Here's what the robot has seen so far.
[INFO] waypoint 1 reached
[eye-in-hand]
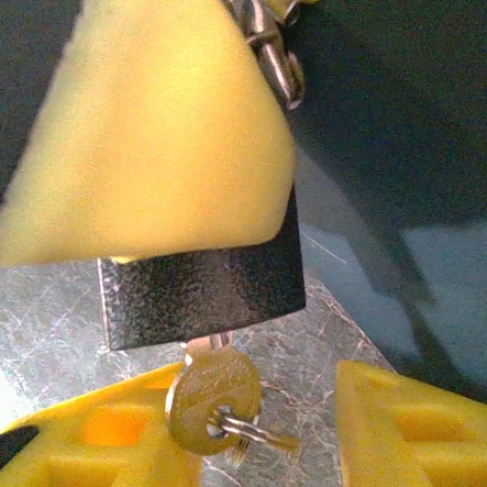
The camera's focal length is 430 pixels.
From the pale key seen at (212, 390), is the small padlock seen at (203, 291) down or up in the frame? up
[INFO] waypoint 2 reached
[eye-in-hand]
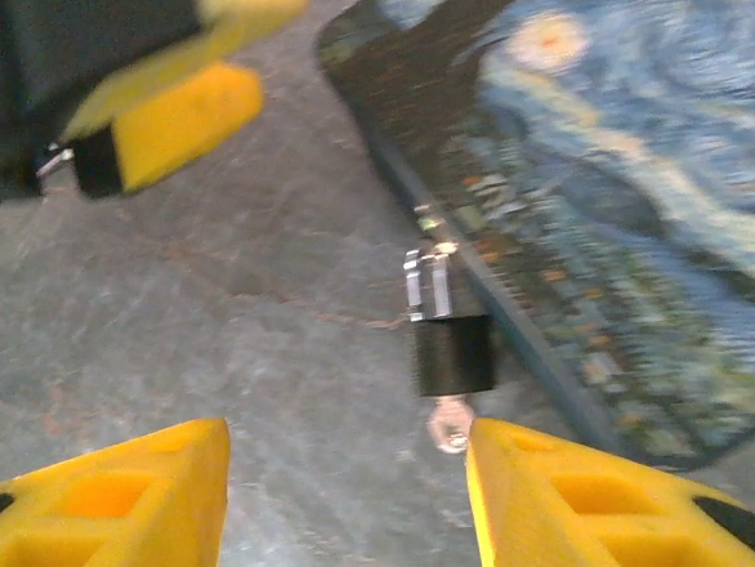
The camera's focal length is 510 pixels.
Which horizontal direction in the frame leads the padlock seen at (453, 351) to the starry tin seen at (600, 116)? right
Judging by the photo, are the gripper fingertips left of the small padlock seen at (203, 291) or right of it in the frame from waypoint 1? right
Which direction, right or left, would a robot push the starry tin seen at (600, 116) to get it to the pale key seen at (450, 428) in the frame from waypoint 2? left
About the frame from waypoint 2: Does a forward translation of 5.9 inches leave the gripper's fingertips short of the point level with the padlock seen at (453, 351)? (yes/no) No.
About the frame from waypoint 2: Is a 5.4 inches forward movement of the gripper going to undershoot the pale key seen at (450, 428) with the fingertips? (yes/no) No.
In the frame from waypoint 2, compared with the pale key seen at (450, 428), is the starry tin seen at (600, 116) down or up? up
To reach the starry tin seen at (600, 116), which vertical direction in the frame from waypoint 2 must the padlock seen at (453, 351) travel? up
